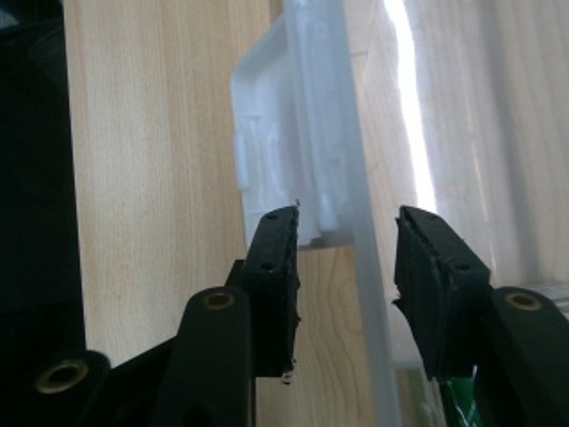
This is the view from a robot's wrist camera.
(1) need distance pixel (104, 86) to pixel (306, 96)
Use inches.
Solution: I get 6 inches.
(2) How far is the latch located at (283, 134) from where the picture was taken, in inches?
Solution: Roughly 5 inches.
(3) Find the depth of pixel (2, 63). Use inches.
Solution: 10 inches, roughly.
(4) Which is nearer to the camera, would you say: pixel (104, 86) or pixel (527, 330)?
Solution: Pixel (527, 330), it seems.
